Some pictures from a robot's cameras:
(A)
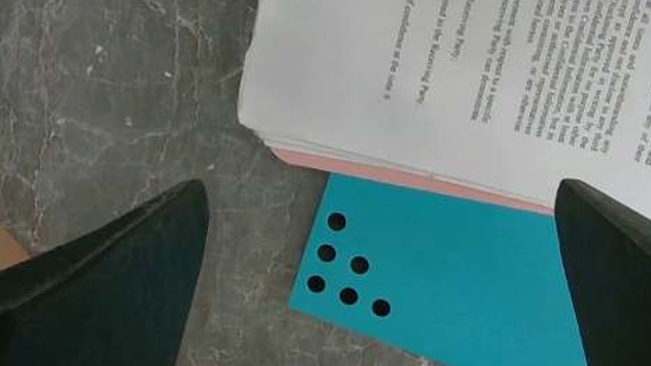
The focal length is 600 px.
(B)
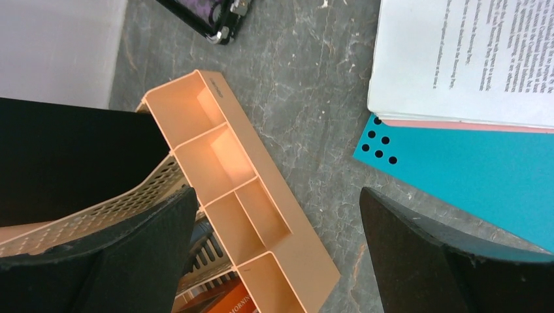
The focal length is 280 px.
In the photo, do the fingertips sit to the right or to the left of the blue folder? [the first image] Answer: left
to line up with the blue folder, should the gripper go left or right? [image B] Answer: right
